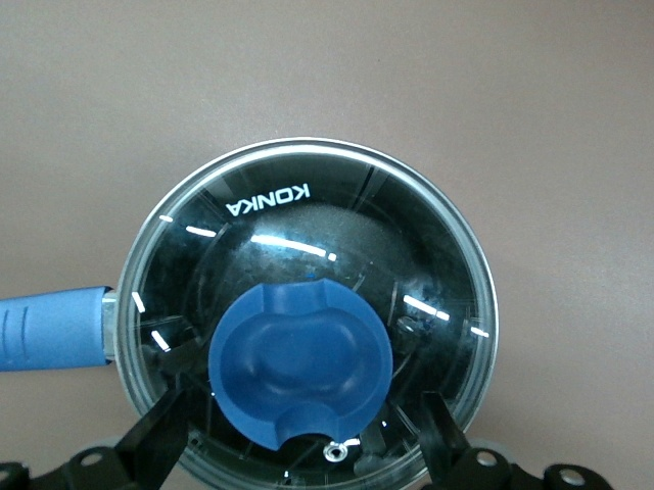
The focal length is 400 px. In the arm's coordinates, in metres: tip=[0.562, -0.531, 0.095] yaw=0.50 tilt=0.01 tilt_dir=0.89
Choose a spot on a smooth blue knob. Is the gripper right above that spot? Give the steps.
Smooth blue knob: at (300, 357)
Going straight down, the gripper lands at: (305, 399)
Error right in the picture ≈ 0.000 m
Error up in the picture ≈ 0.025 m
Picture right, in the arm's axes = (cos(yaw), sin(yaw)) = (cos(0.50), sin(0.50)) = (0.878, 0.479)
Picture up, in the arm's axes = (-sin(yaw), cos(yaw)) = (-0.479, 0.878)
Move = error right × picture right + error up × picture up = 0.000 × (0.878, 0.479) + 0.025 × (-0.479, 0.878) = (-0.012, 0.022) m
Target = tip + move = (0.562, -0.531) + (-0.012, 0.022) = (0.550, -0.509) m
Distance to move = √((-0.012)² + 0.022²) = 0.025 m
Lined up (within 0.02 m)? 0.025 ≥ 0.02, so no
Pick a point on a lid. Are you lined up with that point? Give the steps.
Lid: at (305, 213)
Going straight down, the gripper lands at: (305, 399)
Error right in the picture ≈ 0.001 m
Error up in the picture ≈ 0.076 m
Picture right, in the arm's axes = (cos(yaw), sin(yaw)) = (cos(0.50), sin(0.50)) = (0.878, 0.479)
Picture up, in the arm's axes = (-sin(yaw), cos(yaw)) = (-0.479, 0.878)
Move = error right × picture right + error up × picture up = 0.001 × (0.878, 0.479) + 0.076 × (-0.479, 0.878) = (-0.036, 0.067) m
Target = tip + move = (0.562, -0.531) + (-0.036, 0.067) = (0.526, -0.464) m
Distance to move = √((-0.036)² + 0.067²) = 0.076 m
Lined up (within 0.02 m)? 0.076 ≥ 0.02, so no
